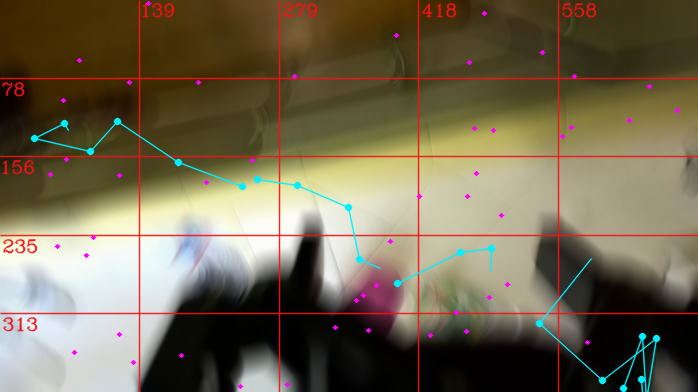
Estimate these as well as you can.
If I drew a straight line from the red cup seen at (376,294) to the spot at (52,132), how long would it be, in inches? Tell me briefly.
Roughly 41.5 inches in a straight line.
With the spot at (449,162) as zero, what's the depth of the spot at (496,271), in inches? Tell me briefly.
3.6 inches more distance.
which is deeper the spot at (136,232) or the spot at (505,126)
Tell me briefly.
The spot at (136,232).
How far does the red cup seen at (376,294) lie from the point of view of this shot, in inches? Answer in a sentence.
I'd say 20.8 inches.
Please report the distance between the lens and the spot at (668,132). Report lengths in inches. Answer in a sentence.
The depth is 18.2 inches.
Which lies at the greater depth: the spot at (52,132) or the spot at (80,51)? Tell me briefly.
Farther: the spot at (80,51)
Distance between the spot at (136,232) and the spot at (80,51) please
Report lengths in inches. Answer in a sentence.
It's about 43.0 inches.
